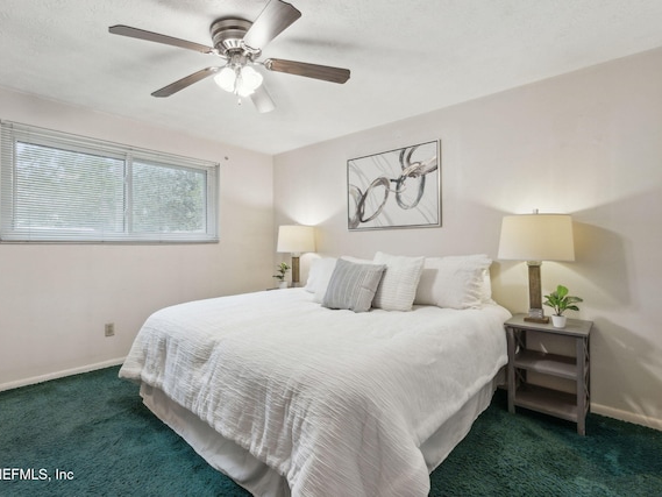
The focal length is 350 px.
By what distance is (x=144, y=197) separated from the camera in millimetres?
3300

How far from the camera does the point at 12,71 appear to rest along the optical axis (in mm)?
2256

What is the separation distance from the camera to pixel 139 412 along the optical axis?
2.20 meters

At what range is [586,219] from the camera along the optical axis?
2357mm

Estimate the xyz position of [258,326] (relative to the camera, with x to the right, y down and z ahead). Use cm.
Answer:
(-40, 43, 188)

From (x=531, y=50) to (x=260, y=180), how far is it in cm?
304

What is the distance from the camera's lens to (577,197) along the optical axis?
2.39 meters

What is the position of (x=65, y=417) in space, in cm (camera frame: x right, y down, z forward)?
(-168, 107, 212)

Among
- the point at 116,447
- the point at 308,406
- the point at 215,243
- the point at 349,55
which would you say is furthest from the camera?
the point at 215,243

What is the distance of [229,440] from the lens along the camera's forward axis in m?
1.60

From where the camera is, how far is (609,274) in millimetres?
2282

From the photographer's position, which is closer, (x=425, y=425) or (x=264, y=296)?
(x=425, y=425)

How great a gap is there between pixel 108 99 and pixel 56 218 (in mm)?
1061

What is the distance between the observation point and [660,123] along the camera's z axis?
2.14m

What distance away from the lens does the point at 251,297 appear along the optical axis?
2831 mm

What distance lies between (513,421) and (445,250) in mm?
1344

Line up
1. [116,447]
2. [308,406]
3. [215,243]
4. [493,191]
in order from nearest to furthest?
[308,406] < [116,447] < [493,191] < [215,243]

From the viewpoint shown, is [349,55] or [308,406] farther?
[349,55]

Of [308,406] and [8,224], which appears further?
[8,224]

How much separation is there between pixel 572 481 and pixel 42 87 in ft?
13.4

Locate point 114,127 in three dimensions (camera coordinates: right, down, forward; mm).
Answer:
(-1965, -1097, 3056)

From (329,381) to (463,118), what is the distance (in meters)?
2.49

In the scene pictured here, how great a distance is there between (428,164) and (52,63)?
2836 millimetres
